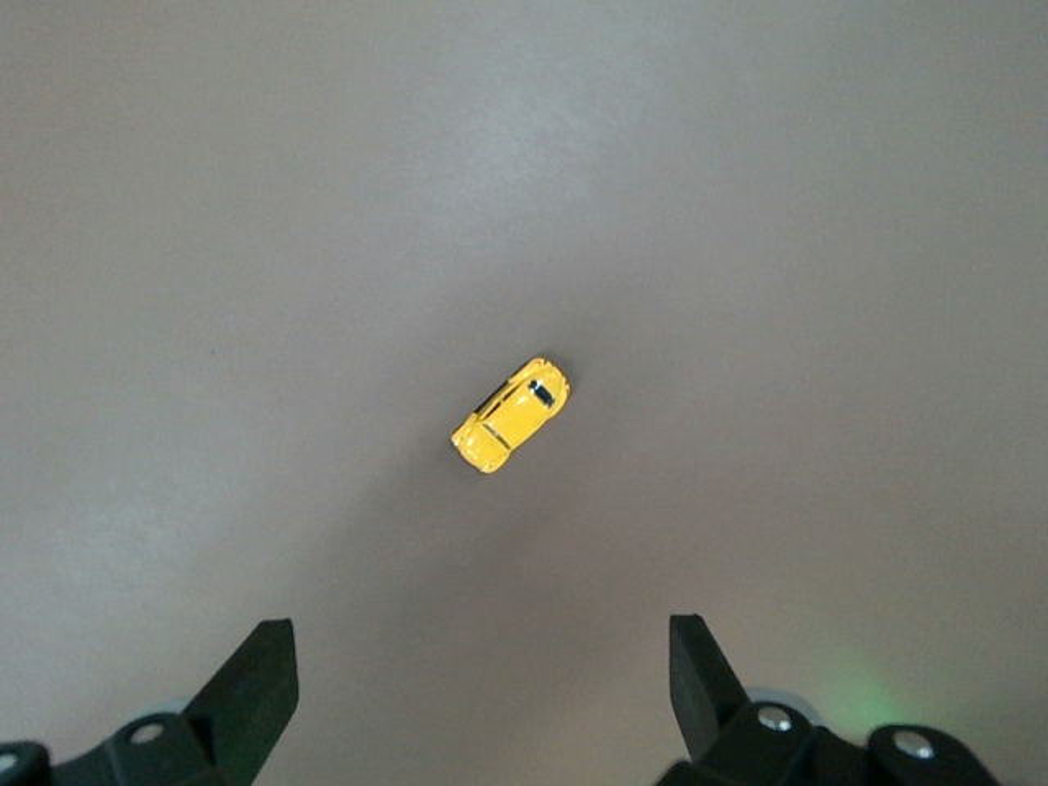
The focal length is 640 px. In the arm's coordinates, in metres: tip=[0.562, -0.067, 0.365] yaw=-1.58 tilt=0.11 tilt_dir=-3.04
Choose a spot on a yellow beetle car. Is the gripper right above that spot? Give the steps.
Yellow beetle car: pixel (533, 393)
Going straight down, the gripper lands at: (504, 365)
Offset right in the picture ≈ 0.023 m
Offset up in the picture ≈ -0.018 m
Picture right, in the arm's axes = (cos(yaw), sin(yaw)) = (cos(-1.58), sin(-1.58)) = (-0.009, -1.000)
Picture up, in the arm's axes = (-sin(yaw), cos(yaw)) = (1.000, -0.009)
Move = offset right × picture right + offset up × picture up = 0.023 × (-0.009, -1.000) + (-0.018) × (1.000, -0.009) = (-0.018, -0.023) m
Target = tip + move = (0.562, -0.067) + (-0.018, -0.023) = (0.544, -0.090) m
Distance to move = √((-0.018)² + (-0.023)²) = 0.029 m
Lined up (within 0.02 m)? 0.029 ≥ 0.02, so no
